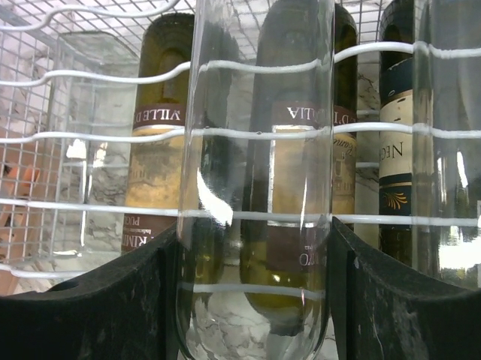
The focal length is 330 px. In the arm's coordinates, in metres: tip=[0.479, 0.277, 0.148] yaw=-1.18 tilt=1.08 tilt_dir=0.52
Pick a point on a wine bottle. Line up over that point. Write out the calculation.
Wine bottle: pixel (390, 160)
Spot straight below the gripper: (260, 223)
Error right in the picture ≈ 0.064 m
Error up in the picture ≈ 0.038 m
Picture right, in the arm's axes = (cos(yaw), sin(yaw)) = (cos(-1.18), sin(-1.18)) = (0.381, -0.925)
Picture up, in the arm's axes = (-sin(yaw), cos(yaw)) = (0.925, 0.381)
Move = error right · picture right + error up · picture up = 0.064 · (0.381, -0.925) + 0.038 · (0.925, 0.381) = (0.060, -0.045) m
Goal = tip + move = (0.479, 0.277) + (0.060, -0.045) = (0.539, 0.232) m
Length of the move = √(0.060² + (-0.045)²) = 0.075 m
Already lined up (within 0.02 m)? 0.075 ≥ 0.02, so no
